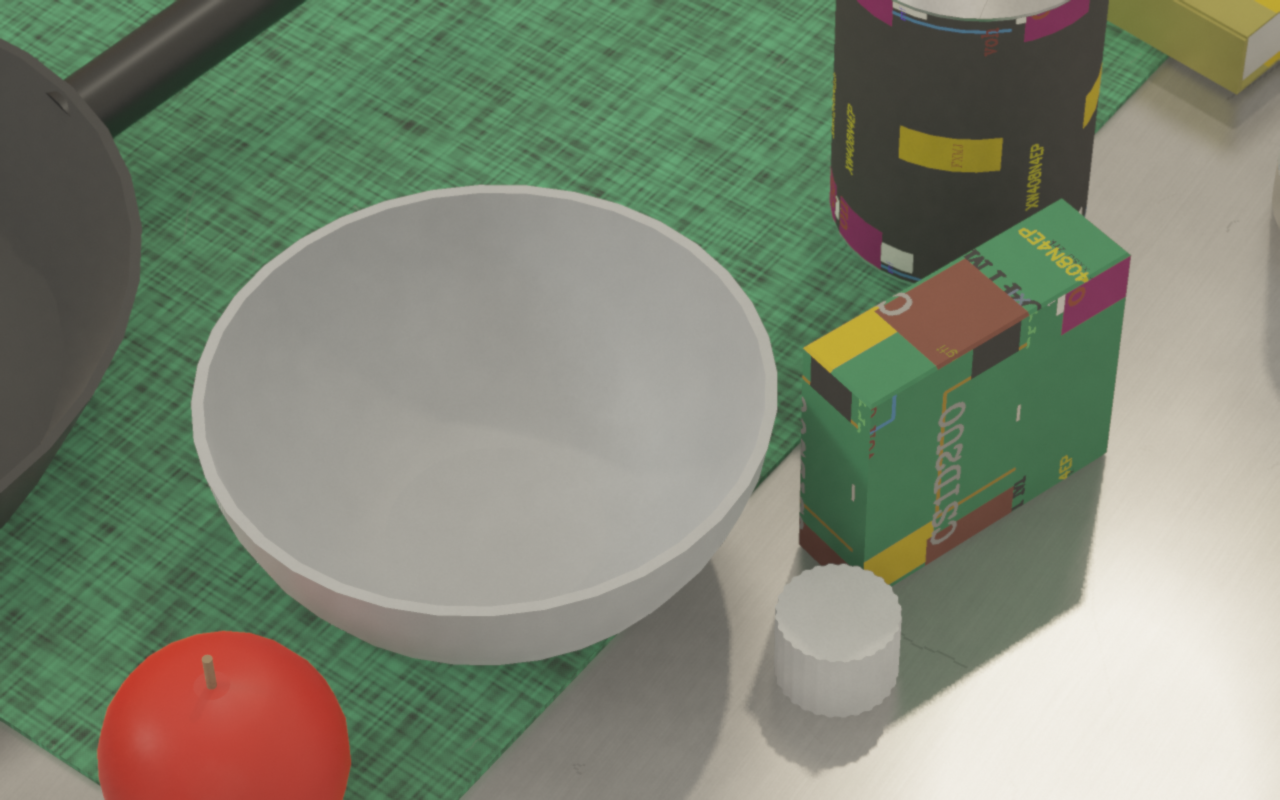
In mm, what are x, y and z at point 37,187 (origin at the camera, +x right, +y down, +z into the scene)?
(-172, -61, 981)

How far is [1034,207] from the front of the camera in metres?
0.948

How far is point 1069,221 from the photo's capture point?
884 millimetres

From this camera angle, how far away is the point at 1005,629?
892 millimetres

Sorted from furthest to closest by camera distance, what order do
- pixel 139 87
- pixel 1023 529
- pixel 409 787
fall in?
pixel 139 87, pixel 1023 529, pixel 409 787

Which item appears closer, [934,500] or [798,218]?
[934,500]

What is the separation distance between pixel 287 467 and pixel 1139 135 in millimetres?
283

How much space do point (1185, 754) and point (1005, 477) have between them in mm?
90

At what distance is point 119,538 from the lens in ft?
3.007

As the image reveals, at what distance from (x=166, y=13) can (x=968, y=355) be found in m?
0.271

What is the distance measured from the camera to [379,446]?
92.7 centimetres

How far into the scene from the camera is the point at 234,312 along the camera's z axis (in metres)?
0.889

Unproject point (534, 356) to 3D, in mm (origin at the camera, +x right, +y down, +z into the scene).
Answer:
(-29, -12, 935)

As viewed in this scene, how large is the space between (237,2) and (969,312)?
250mm

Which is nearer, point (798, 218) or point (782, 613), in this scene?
point (782, 613)

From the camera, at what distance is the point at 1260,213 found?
0.995m

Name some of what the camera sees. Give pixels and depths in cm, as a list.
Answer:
- bowl (486, 420): 93.5 cm
- box (961, 396): 86.5 cm

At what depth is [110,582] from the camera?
0.906 metres
